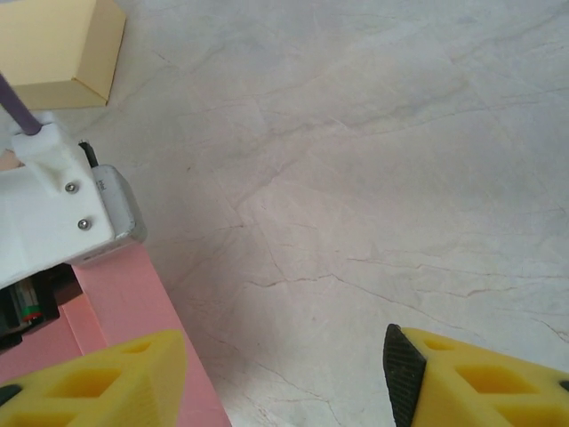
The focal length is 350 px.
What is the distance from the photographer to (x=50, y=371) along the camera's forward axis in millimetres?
67

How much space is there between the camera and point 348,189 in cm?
26.6

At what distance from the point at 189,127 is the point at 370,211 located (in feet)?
0.594

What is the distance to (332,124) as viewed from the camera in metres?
0.281

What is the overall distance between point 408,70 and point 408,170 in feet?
0.267

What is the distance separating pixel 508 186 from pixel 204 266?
0.231m

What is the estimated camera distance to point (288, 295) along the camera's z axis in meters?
0.263

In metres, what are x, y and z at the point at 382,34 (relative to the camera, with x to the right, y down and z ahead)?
(0.084, -0.147, 0.283)

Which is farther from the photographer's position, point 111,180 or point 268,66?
point 268,66

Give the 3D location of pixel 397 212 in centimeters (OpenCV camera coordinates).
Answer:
(8.5, -0.2, 25.2)

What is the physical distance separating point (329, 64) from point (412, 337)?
0.263 m

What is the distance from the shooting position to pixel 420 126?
0.850 ft

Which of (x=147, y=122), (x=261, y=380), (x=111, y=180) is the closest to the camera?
(x=111, y=180)

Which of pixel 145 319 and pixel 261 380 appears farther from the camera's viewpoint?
pixel 261 380

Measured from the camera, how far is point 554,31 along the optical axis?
245 millimetres

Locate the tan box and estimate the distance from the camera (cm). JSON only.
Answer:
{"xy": [58, 44], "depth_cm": 33.8}

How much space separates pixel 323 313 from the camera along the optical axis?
0.829ft

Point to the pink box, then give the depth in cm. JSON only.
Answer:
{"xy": [124, 303], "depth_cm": 18.7}

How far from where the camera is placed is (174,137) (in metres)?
0.325
